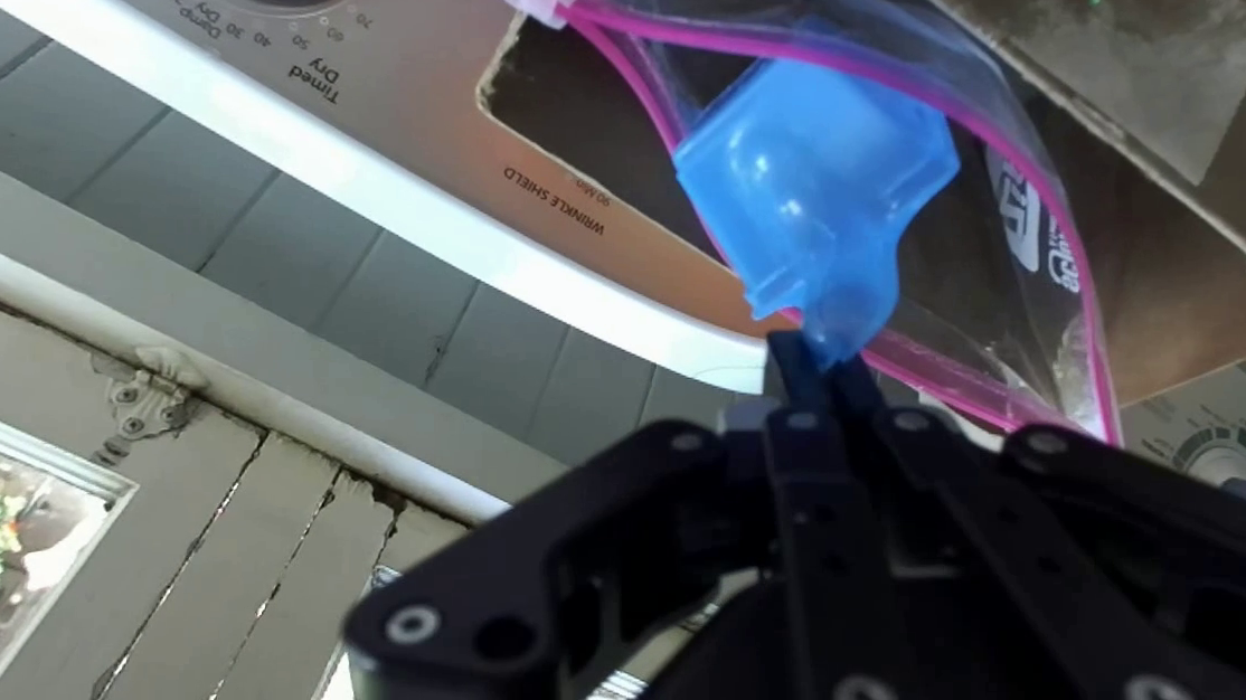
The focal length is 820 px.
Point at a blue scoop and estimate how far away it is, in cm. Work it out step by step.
Pixel: (814, 159)
Edges: (750, 303), (855, 77)
Span in pixels = √((855 − 750)² + (303 − 77)²) = 249 px
Real span ≈ 4.7 cm
Depth = focal length × real span ÷ span in pixels = 820 × 4.7 ÷ 249 = 15.5 cm
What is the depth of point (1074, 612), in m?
0.080
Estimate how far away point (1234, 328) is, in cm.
24.4
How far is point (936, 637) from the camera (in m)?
0.087
